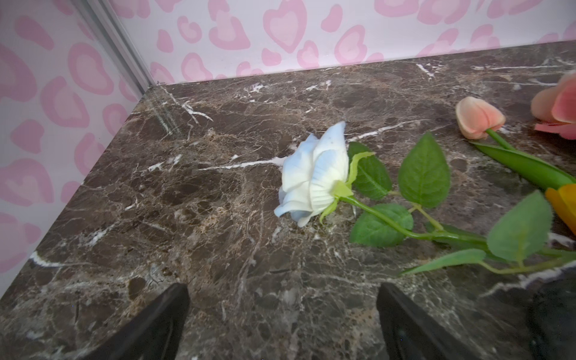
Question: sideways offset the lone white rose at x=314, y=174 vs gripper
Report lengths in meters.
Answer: right 0.026 m

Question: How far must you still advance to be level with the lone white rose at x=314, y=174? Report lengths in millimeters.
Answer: about 80 mm

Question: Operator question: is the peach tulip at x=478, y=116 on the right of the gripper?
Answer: yep

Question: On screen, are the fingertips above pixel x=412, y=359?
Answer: yep

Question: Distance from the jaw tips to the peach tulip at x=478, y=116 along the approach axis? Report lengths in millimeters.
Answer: about 149 mm

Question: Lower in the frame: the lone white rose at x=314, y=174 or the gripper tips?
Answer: the gripper tips

